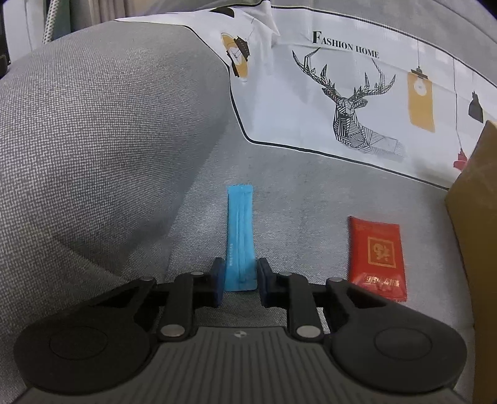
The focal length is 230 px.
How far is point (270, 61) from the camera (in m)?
0.333
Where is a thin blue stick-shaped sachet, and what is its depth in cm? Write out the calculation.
Position in the image: (240, 236)
Endpoints: (227, 238), (253, 238)
Apparent size = 253 - 227 = 26 px
True size ≈ 2.1 cm
Distance = focal length · true size / apparent size = 230 · 2.1 / 26 = 18.6 cm
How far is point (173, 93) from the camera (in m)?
0.132
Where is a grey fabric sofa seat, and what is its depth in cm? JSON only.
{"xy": [130, 174], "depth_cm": 10.8}
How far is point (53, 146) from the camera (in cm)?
6.5
